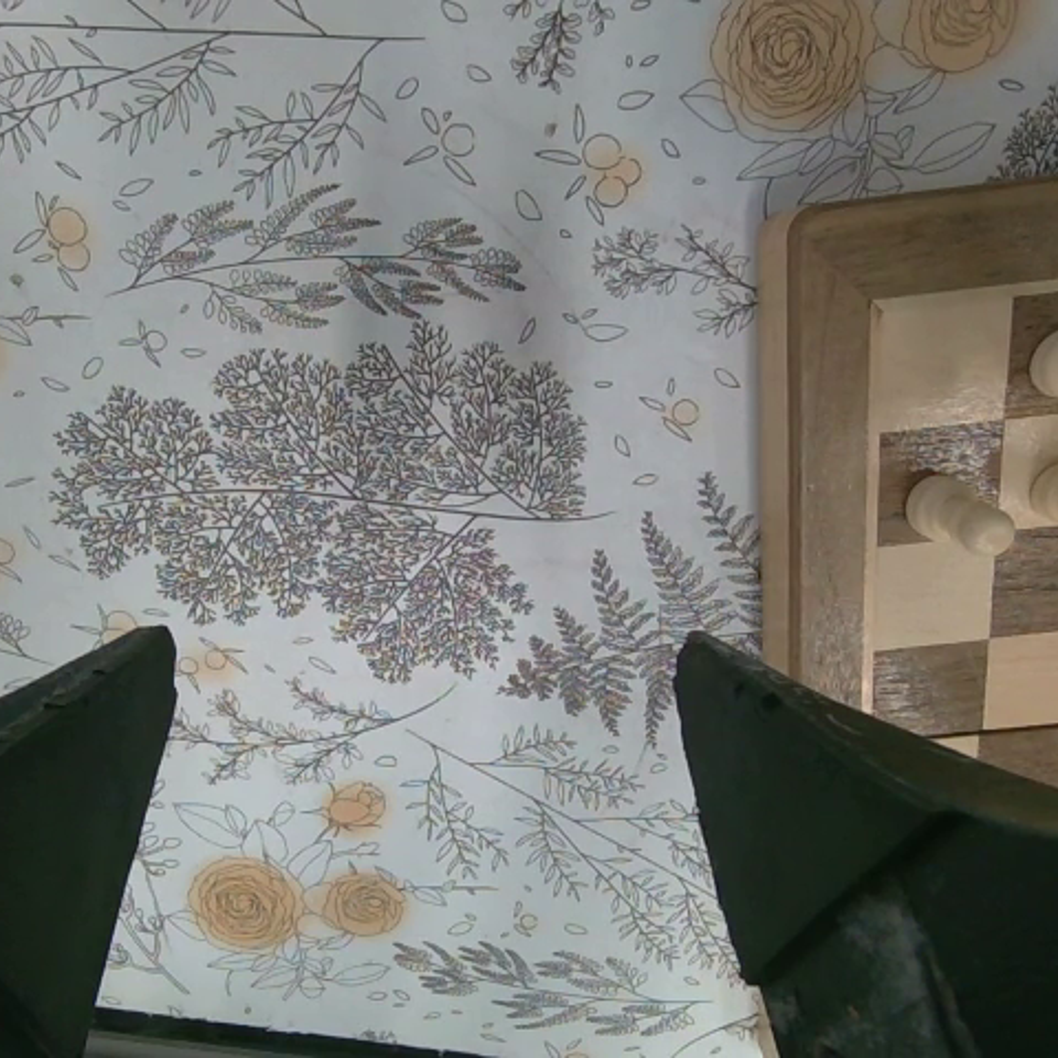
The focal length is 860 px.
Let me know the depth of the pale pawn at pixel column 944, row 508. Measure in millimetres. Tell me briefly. I'd say 209 millimetres.
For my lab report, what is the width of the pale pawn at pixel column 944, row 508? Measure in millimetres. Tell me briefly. roughly 13 millimetres
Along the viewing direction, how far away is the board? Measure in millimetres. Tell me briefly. It's roughly 205 millimetres from the lens.
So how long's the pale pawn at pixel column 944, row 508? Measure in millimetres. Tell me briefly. 27 millimetres.
